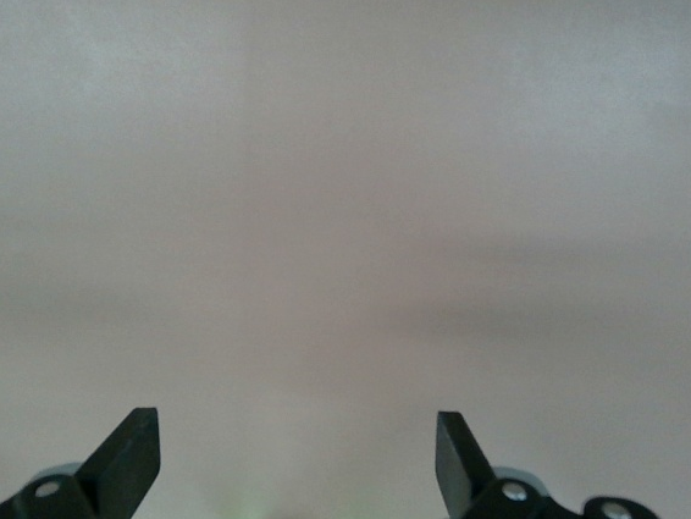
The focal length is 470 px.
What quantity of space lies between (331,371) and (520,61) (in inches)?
17.19

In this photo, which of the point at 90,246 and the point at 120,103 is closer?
the point at 120,103

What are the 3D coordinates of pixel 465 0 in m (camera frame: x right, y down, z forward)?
(0.130, -0.281, 0.505)

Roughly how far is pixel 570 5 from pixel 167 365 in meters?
0.640

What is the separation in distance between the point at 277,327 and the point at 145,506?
1.112 ft

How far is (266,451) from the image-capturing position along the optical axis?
0.651m

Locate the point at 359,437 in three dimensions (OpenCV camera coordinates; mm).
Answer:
(19, 243, 650)

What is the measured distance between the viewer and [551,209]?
22.56 inches

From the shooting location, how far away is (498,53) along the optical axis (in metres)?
0.522

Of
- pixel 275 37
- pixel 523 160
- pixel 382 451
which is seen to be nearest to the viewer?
pixel 275 37

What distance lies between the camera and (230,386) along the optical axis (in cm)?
62.2

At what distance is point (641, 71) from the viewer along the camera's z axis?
1.745 feet

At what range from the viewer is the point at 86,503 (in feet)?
0.366

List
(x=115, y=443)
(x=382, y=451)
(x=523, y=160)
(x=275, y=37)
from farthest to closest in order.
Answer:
1. (x=382, y=451)
2. (x=523, y=160)
3. (x=275, y=37)
4. (x=115, y=443)

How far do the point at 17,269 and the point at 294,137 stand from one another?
37.8 centimetres

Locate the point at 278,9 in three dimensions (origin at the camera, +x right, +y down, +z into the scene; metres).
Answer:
(-0.072, -0.271, 0.500)

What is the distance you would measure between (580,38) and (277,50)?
33.6 cm

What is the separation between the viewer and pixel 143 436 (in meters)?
0.137

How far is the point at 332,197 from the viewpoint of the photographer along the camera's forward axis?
560mm

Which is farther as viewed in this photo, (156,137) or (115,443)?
(156,137)

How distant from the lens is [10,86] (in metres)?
0.510

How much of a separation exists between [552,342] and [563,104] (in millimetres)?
298

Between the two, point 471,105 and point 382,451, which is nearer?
point 471,105
